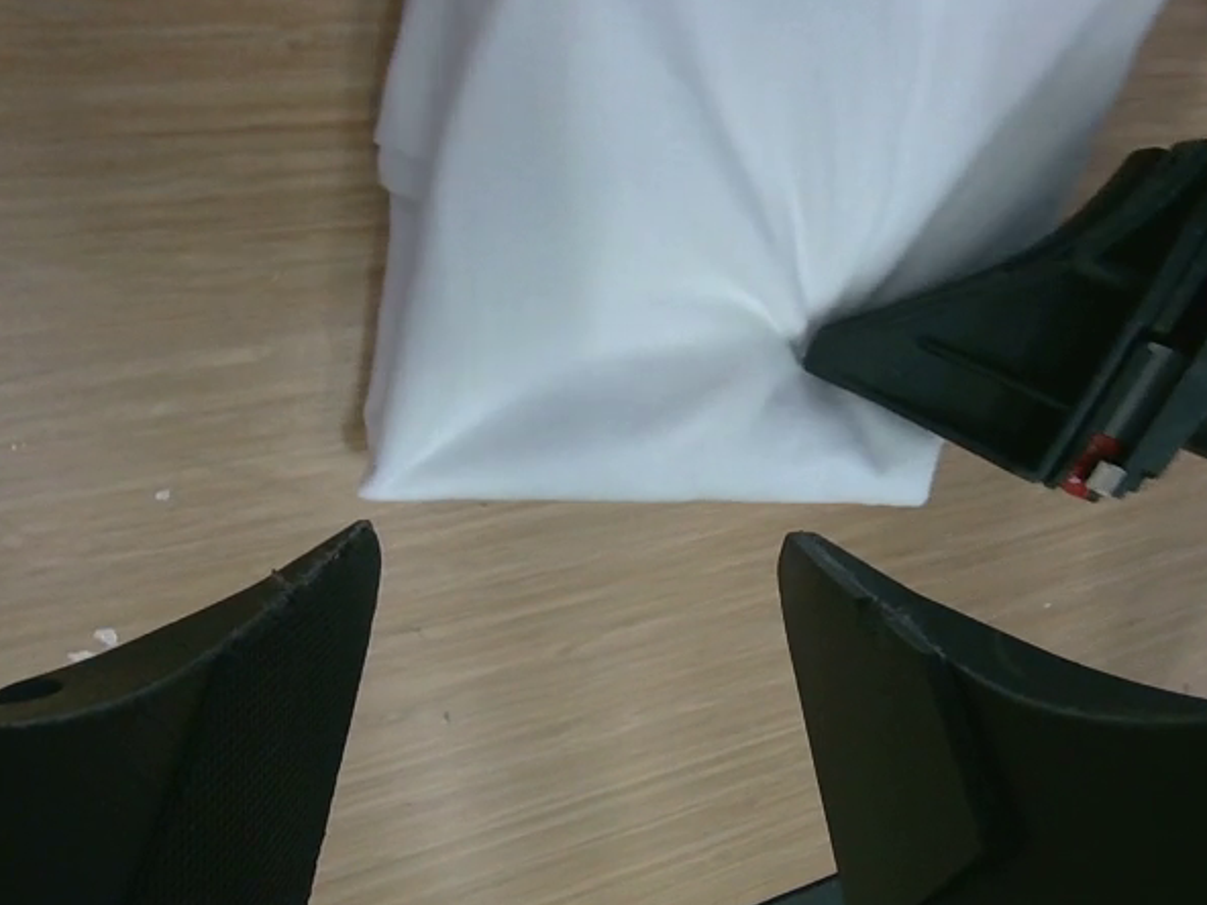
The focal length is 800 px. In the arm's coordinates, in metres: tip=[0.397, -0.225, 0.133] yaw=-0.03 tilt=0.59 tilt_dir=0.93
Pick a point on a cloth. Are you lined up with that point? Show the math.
Cloth: pixel (663, 157)
Going straight down, the gripper lands at: (464, 381)
Offset right in the picture ~ 0.057 m
Offset up in the picture ~ 0.062 m
Picture right, in the arm's axes = (cos(yaw), sin(yaw)) = (cos(-0.03), sin(-0.03)) = (1.000, -0.030)
Picture up, in the arm's axes = (-sin(yaw), cos(yaw)) = (0.030, 1.000)
Move = offset right * picture right + offset up * picture up = 0.057 * (1.000, -0.030) + 0.062 * (0.030, 1.000) = (0.059, 0.060) m
New position = tip + move = (0.397, -0.225) + (0.059, 0.060) = (0.456, -0.165) m
Length of the move = sqrt(0.059**2 + 0.060**2) = 0.084 m
Lined up (within 0.02 m)? 0.084 >= 0.02, so no
